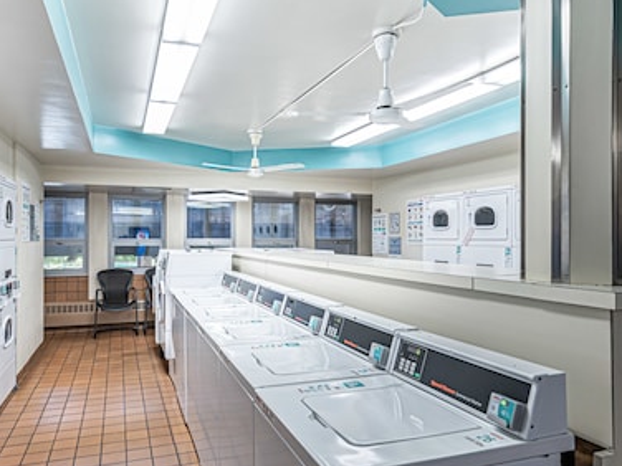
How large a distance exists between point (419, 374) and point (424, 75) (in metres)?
3.01

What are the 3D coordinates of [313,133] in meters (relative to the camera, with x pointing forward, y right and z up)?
(5.97, 0.01, 1.29)

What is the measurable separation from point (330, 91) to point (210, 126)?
1.72m

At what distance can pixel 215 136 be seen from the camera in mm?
5887

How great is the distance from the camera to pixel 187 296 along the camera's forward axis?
12.8ft

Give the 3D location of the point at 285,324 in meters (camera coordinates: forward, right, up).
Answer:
(2.64, -0.16, -0.53)

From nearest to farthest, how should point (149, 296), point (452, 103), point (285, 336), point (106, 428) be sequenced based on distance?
point (285, 336) < point (106, 428) < point (452, 103) < point (149, 296)

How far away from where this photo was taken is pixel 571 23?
1.59m

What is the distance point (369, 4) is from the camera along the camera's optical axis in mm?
2698

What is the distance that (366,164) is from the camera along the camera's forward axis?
6776 millimetres

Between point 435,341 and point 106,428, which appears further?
point 106,428

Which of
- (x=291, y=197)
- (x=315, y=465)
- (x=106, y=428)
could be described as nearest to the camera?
(x=315, y=465)

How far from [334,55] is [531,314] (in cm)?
255

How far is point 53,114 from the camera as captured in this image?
3.62 metres

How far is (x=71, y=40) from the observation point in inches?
116

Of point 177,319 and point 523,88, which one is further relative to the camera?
point 177,319

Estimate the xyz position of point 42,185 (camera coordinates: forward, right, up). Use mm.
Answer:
(6065, -3726, 648)

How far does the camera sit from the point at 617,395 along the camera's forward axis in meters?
1.30

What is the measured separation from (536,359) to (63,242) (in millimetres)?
7048

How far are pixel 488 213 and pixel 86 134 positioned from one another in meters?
4.31

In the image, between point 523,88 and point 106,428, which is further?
point 106,428

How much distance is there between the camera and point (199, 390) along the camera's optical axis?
2.80 metres

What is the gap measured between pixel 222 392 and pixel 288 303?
0.84m
